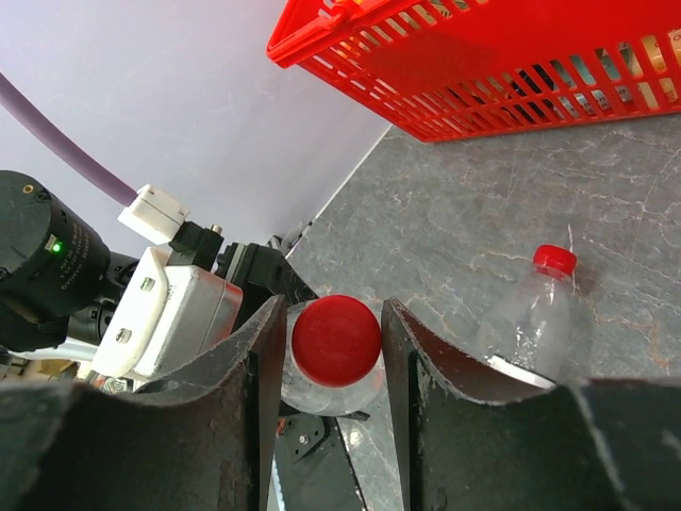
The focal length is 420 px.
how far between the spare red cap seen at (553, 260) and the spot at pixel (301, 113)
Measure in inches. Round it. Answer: 19
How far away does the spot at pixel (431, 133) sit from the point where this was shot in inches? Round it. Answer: 21
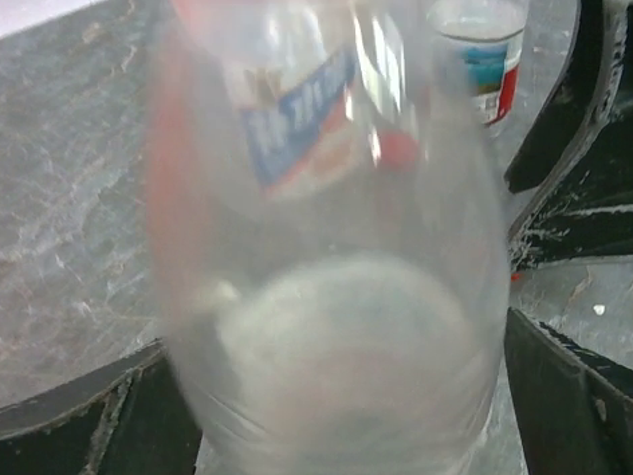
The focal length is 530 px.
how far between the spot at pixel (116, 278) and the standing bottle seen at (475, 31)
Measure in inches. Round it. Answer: 10
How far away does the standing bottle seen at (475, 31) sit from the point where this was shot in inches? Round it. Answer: 12
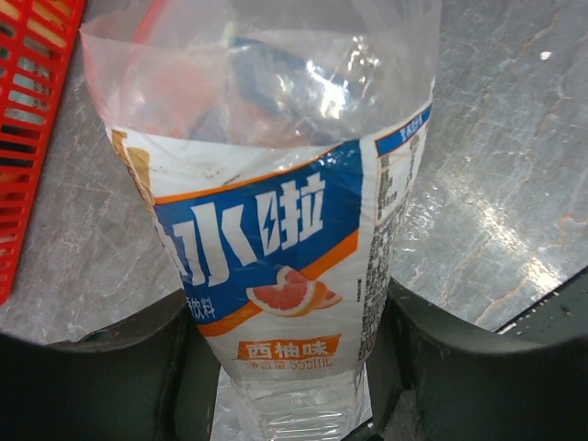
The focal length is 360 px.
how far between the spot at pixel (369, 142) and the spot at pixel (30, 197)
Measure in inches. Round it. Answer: 16
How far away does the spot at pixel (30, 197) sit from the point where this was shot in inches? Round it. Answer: 14
